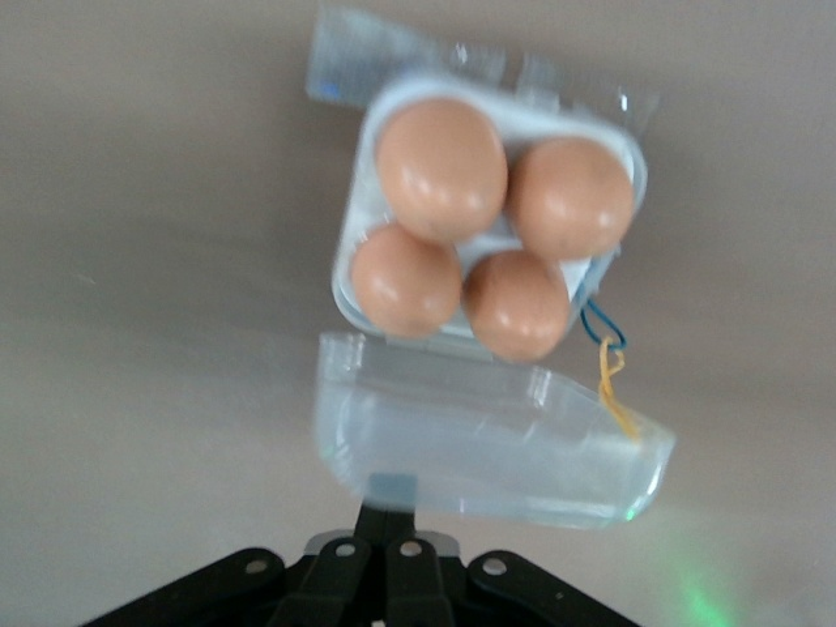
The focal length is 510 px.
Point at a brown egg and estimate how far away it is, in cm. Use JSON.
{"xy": [442, 166], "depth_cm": 15.9}
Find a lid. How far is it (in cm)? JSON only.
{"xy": [489, 438], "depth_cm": 19.6}
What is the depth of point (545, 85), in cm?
18.8
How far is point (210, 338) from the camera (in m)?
0.250
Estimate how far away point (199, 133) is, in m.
0.189
